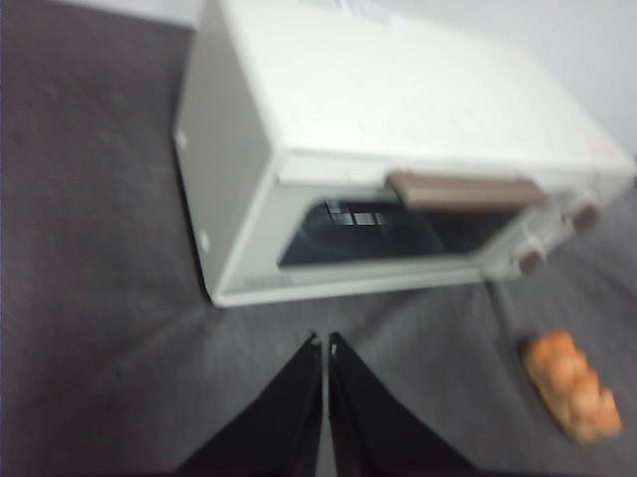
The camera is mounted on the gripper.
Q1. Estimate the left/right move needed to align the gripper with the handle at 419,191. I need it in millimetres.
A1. 58 millimetres to the right

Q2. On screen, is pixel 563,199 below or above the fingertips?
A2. above

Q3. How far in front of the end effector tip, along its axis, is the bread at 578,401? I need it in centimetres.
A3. 23.9 centimetres

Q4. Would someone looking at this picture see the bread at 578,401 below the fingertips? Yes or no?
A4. yes

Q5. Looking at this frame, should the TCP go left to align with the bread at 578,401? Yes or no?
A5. no

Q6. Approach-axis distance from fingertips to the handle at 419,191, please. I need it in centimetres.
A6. 15.6 centimetres

